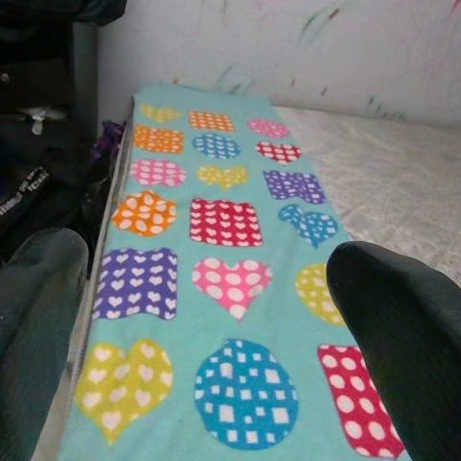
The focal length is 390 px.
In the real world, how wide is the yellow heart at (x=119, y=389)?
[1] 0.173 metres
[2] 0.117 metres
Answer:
2
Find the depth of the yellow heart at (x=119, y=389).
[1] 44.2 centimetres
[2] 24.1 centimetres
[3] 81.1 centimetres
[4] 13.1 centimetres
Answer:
1
